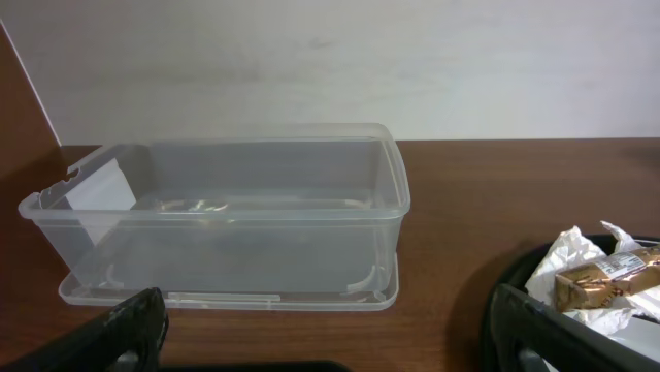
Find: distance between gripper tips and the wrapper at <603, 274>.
Something like 291 mm.
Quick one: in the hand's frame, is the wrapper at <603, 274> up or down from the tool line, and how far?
Shift 113 mm down.
